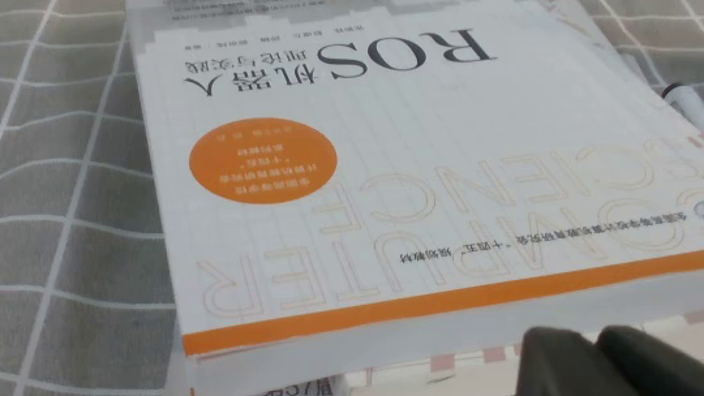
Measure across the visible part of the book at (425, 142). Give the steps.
Actual span ≈ 19.2 cm
Edges: (157, 188), (663, 102)
Span in the image = √((663 - 157)² + (188 - 102)²) = 513 px
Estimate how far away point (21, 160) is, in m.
0.36
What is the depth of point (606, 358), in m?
0.10
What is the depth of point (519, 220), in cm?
24.6
